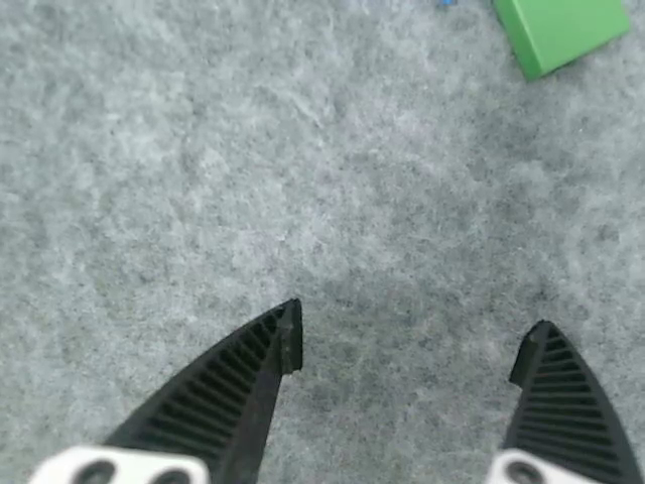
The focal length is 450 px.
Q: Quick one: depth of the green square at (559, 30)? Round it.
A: about 14 centimetres
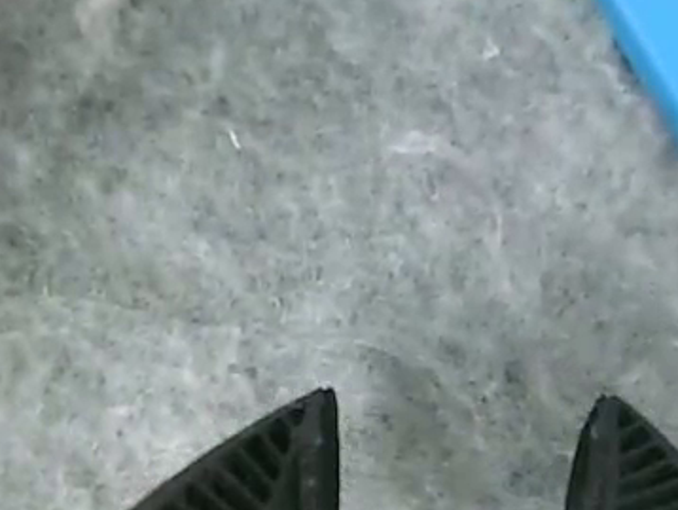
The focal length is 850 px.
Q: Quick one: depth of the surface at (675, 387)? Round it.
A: about 14 centimetres
